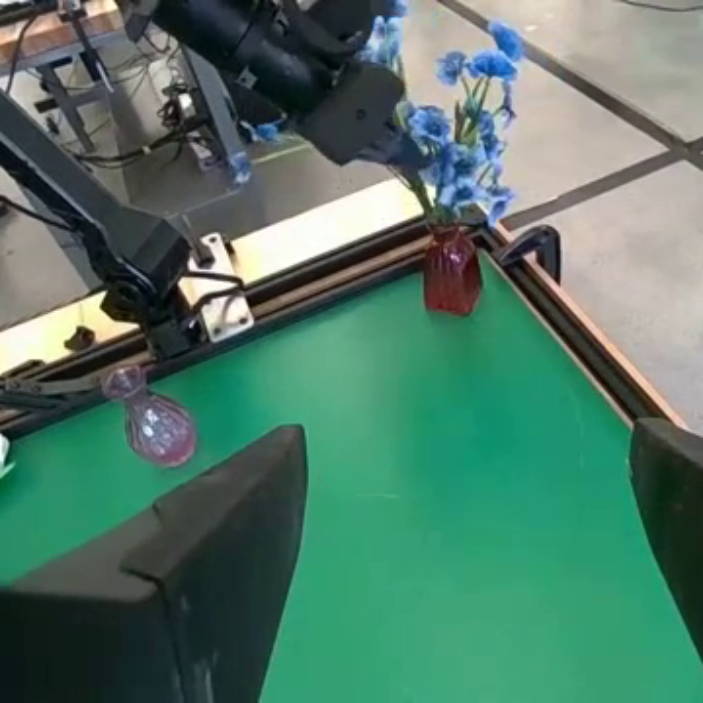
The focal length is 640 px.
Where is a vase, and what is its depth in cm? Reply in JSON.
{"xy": [157, 418], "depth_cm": 56.7}
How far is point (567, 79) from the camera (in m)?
2.60
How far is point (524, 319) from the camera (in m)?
0.67
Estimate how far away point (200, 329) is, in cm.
70.3
